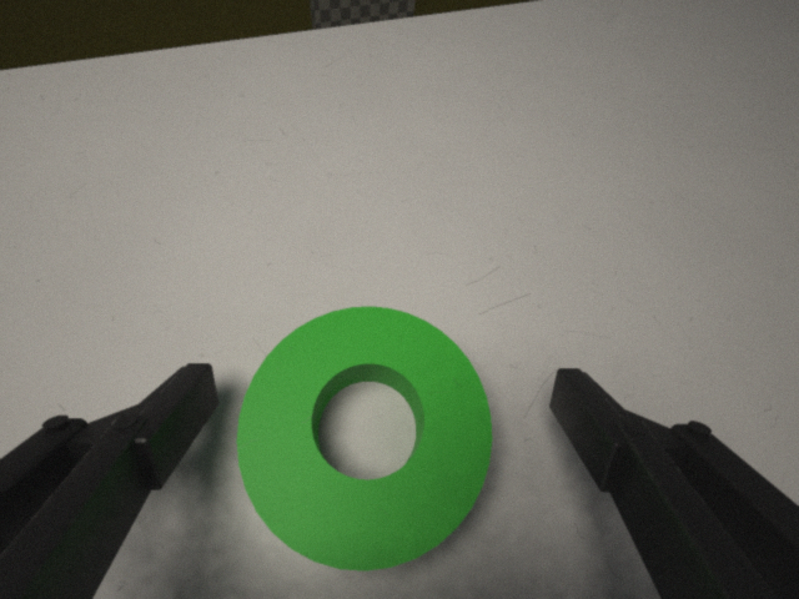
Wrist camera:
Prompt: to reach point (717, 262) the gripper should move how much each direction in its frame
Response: right: 15.1 cm, up: 1.9 cm, forward: 6.6 cm

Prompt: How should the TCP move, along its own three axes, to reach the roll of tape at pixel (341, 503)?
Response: left: 1.1 cm, down: 1.7 cm, back: 2.7 cm

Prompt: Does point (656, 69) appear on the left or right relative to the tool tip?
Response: right

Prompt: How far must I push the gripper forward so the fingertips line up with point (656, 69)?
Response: about 18.7 cm

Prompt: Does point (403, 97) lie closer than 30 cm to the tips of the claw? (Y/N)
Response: Y

